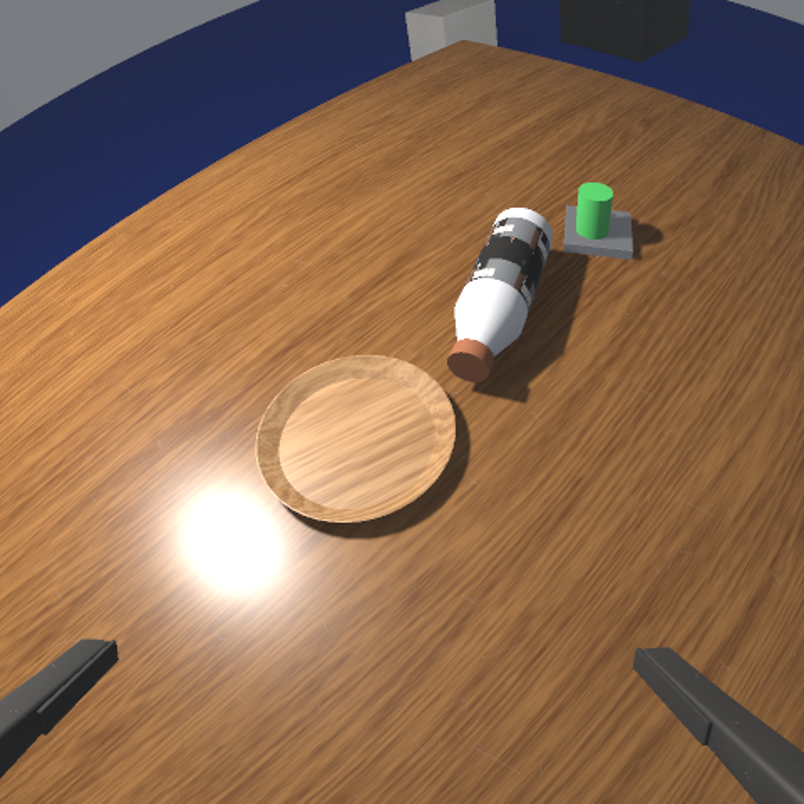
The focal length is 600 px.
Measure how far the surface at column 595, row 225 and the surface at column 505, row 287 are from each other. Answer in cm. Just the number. 14.2
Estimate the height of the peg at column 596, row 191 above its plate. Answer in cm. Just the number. 4.1
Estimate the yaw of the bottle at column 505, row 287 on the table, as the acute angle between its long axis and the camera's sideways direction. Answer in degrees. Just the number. 68
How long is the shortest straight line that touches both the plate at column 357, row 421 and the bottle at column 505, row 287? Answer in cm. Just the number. 1.2
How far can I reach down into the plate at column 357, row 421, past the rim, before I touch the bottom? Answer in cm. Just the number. 1.0
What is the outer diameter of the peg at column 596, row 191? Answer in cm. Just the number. 3.1
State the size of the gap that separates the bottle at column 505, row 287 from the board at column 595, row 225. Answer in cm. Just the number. 2.1
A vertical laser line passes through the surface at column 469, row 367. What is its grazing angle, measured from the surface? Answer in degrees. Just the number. 0
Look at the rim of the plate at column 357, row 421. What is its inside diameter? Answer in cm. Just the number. 13.6
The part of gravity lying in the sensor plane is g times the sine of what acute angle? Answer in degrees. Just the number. 39
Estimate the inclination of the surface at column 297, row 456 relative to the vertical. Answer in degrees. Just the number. 90
